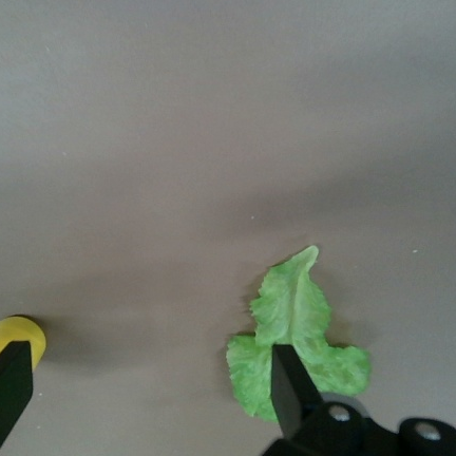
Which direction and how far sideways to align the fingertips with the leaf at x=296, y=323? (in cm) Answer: 10 centimeters right
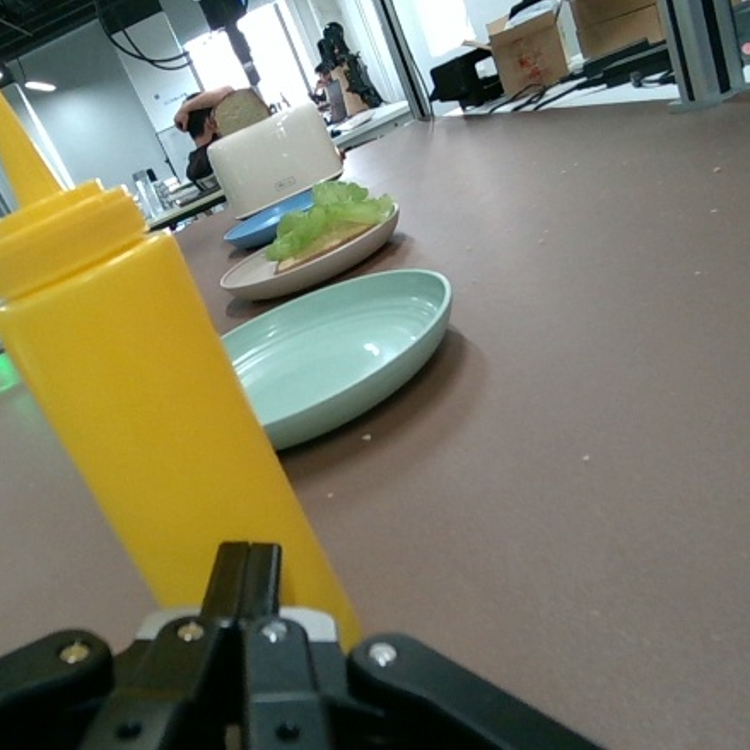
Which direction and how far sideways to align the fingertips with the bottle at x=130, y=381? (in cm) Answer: 2 centimeters left
